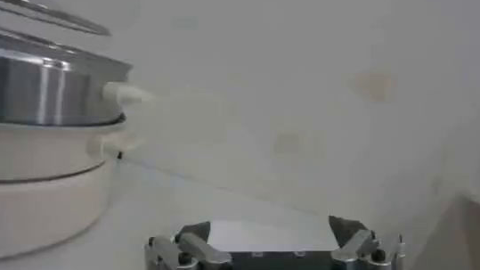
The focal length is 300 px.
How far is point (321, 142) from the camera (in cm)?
64.1
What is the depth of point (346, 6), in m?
0.581
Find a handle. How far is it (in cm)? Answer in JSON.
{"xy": [124, 94], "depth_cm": 33.4}
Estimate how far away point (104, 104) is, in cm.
33.4
